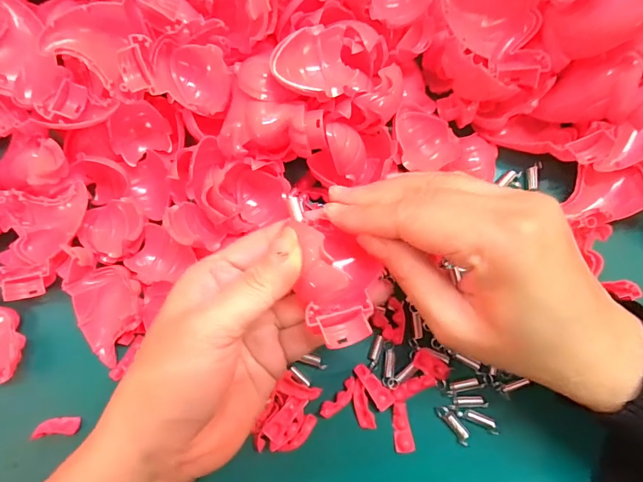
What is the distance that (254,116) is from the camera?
22.2cm

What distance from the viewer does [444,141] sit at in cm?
26.8

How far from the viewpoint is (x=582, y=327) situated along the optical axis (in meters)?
0.17

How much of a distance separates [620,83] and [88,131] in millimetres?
330

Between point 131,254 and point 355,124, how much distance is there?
167mm

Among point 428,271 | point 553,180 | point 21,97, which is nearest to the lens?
point 428,271

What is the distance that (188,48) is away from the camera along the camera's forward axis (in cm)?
23.7

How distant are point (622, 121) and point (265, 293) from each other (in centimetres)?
23.9

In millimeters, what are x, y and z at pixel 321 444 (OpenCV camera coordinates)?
(-1, 130, 250)

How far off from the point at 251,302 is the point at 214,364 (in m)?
0.03

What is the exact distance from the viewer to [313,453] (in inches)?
9.80

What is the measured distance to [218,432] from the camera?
0.18 m

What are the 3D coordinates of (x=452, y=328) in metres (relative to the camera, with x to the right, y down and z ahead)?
(0.057, 0.039, 0.179)

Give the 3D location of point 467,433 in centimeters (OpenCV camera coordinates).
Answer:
(8.8, 11.8, 24.8)

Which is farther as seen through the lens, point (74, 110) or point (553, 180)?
point (553, 180)

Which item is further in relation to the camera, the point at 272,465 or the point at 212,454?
the point at 272,465

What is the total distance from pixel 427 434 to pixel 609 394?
0.11 metres

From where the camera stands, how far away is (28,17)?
0.731ft

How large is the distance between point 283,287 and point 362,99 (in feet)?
0.43

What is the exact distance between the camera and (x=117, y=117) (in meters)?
0.24

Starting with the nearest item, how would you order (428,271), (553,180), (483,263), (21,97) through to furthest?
(483,263) → (428,271) → (21,97) → (553,180)

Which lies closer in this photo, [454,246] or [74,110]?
[454,246]

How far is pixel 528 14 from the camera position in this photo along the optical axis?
0.25m
